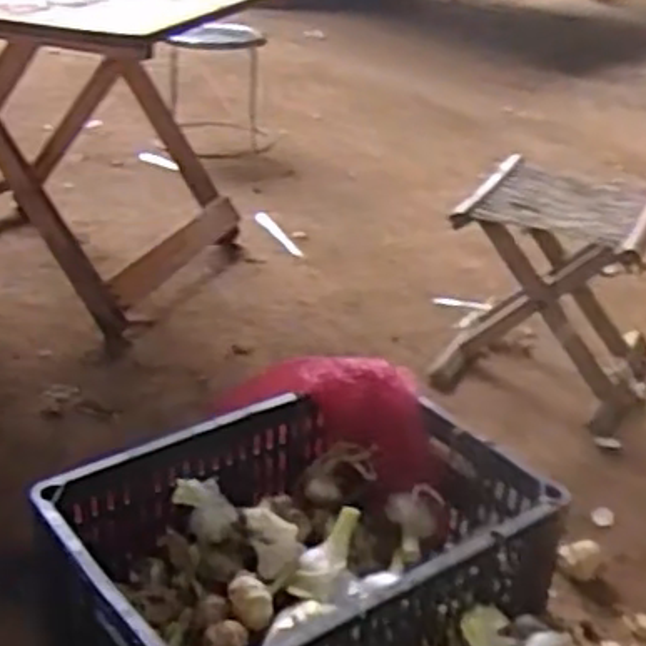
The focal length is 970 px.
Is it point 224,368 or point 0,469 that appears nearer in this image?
point 0,469

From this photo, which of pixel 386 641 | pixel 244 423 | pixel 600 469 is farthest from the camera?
pixel 600 469

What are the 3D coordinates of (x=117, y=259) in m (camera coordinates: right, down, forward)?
(-0.407, -0.126, 1.888)

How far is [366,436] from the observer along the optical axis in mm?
1107

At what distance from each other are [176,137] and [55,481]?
46.82 inches

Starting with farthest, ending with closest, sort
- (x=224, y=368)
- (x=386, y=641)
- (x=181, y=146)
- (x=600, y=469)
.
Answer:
1. (x=181, y=146)
2. (x=224, y=368)
3. (x=600, y=469)
4. (x=386, y=641)

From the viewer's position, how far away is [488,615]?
0.92 metres

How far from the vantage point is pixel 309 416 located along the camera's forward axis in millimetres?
1092

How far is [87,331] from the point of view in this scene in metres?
1.65

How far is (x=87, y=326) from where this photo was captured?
5.436 ft

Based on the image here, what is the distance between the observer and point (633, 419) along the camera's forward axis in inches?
59.65

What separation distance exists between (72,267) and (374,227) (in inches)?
30.51

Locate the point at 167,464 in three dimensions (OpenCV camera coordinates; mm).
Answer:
(-159, 144, 985)

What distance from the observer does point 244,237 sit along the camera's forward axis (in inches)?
81.98

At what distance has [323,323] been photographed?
1.75 metres

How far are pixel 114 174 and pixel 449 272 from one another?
0.90m

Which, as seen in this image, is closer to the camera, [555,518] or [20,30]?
[555,518]

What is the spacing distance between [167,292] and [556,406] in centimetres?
70.7

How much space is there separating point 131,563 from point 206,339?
0.75 m

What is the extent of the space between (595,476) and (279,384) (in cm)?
54.1

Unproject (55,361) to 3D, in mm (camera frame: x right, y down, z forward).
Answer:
(-434, 63, 1546)

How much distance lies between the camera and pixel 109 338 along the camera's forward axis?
163.2cm

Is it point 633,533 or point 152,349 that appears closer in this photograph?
point 633,533
